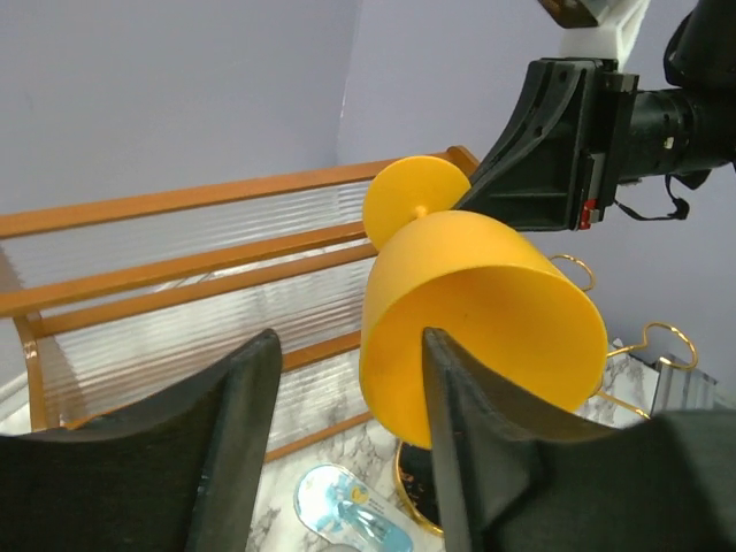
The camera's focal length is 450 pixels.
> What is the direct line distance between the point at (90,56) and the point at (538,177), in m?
0.450 m.
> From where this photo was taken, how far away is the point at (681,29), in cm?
28.1 cm.
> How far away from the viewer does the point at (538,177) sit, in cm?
28.5 cm.
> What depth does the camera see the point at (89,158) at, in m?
0.502 m.
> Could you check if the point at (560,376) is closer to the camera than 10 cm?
No.
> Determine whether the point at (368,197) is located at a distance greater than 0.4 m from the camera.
No.
